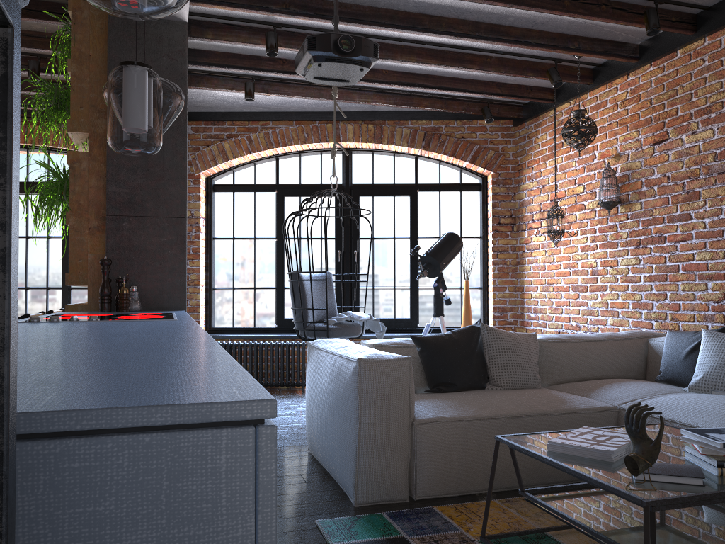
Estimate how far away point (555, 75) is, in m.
4.788
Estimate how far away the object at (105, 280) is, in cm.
314.1
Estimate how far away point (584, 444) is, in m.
2.121
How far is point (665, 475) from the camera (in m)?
1.784
